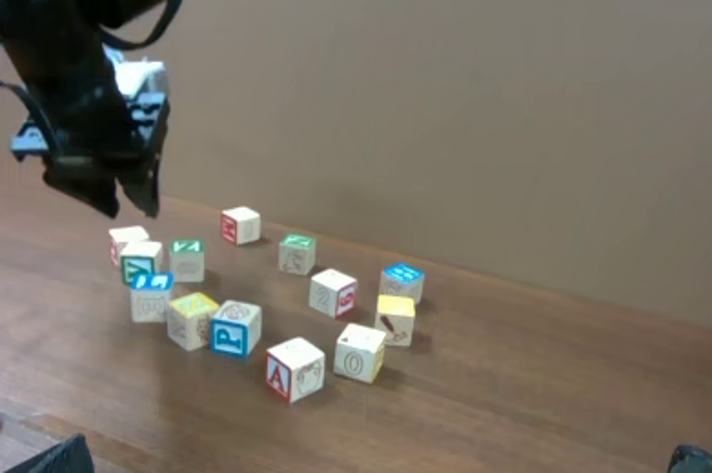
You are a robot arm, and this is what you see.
**Could you tell me whether the cream cube located at (357, 364) would fit into a gap 1 centimetre wide? Write 1 for yes and 0 for no.**
0

**Width across the blue-edged cube located at (235, 322), please.**
3.5 centimetres

**Tell me the distance from the viewpoint to the blue-edged cube located at (235, 322).**
43.4 centimetres

**How far back from the lens is the cream cube located at (357, 364)?**
42.8 centimetres

